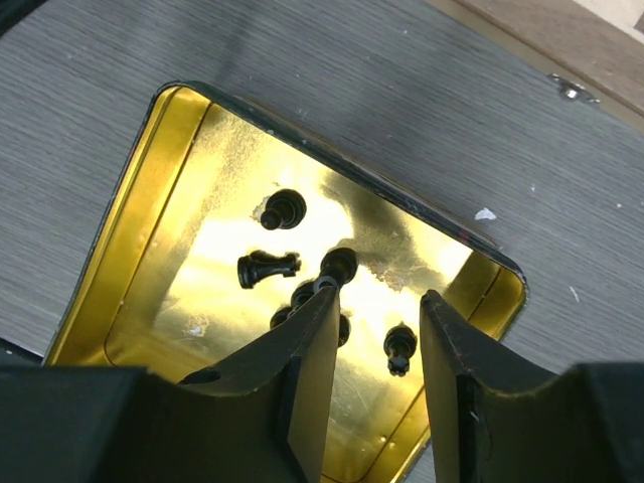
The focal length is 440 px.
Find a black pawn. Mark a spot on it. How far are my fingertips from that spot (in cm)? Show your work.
Where the fingertips would meet: at (376, 299), depth ≈ 14.9 cm
Black pawn: at (282, 216), depth ≈ 21.6 cm
Forward = object depth − fingertip depth = 21.6 − 14.9 = 6.7 cm
Right of the fingertips ≈ -4.8 cm
Down from the fingertips ≈ -3.3 cm
Distance = √(forward² + right² + down²) = √(6.7² + (-4.8)² + (-3.3)²) = 8.9 cm
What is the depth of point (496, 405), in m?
0.049
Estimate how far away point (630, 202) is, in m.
0.219
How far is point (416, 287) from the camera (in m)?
0.230
